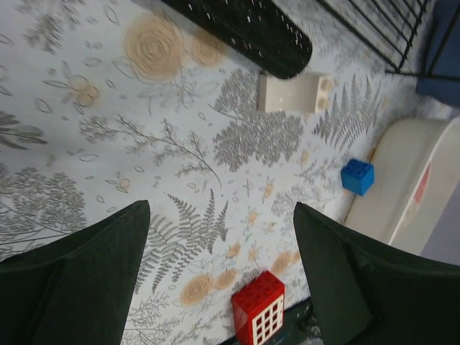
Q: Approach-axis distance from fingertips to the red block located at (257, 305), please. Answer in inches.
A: 0.5
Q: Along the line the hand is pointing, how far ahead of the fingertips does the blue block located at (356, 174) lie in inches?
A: 6.6
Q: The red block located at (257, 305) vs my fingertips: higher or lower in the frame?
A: lower
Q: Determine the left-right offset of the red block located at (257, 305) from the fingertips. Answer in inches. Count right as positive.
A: +1.6
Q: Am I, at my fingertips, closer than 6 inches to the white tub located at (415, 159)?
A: no
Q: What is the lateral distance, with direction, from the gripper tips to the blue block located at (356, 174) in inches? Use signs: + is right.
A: +7.2
